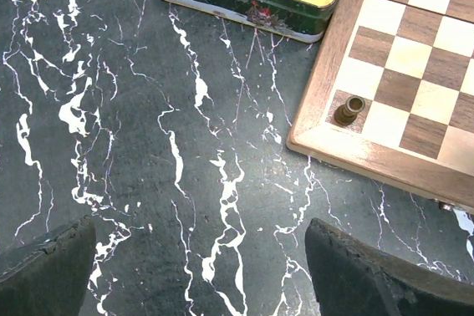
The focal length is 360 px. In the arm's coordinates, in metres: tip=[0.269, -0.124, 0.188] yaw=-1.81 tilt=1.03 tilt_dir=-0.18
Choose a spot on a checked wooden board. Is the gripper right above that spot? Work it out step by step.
Checked wooden board: pixel (441, 47)
Where the gripper would land: (220, 230)
Error right in the picture ~ 0.183 m
Error up in the picture ~ 0.150 m
Picture right, in the arm's axes = (cos(yaw), sin(yaw)) = (cos(-1.81), sin(-1.81)) = (-0.237, -0.972)
Picture up, in the arm's axes = (-sin(yaw), cos(yaw)) = (0.972, -0.237)
Move = error right * picture right + error up * picture up = 0.183 * (-0.237, -0.972) + 0.150 * (0.972, -0.237) = (0.102, -0.213) m
New position = tip + move = (0.269, -0.124) + (0.102, -0.213) = (0.371, -0.337) m
Distance to move = sqrt(0.102**2 + (-0.213)**2) = 0.236 m
Lined up (within 0.02 m)? 0.236 >= 0.02, so no
